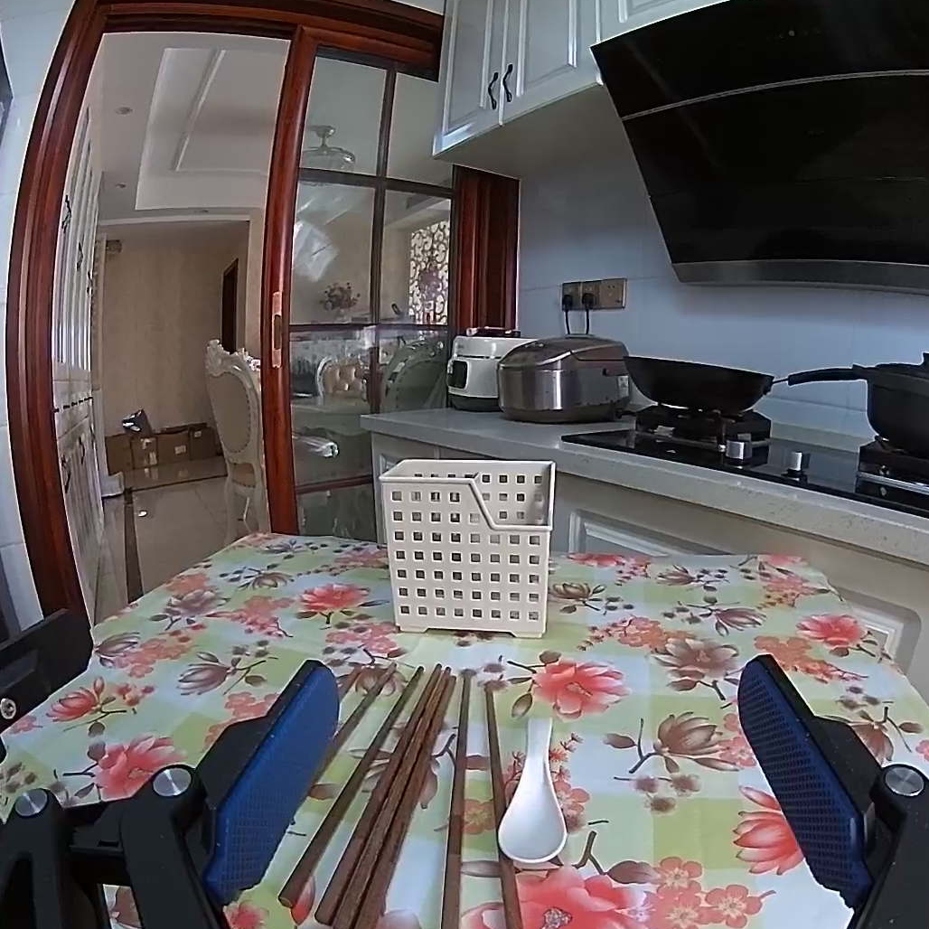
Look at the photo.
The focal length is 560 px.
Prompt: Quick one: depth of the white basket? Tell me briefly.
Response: Somewhere near 469 millimeters.

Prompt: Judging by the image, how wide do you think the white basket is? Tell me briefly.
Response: About 142 millimeters across.

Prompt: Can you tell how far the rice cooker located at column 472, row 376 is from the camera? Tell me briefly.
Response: Approximately 1556 millimeters.

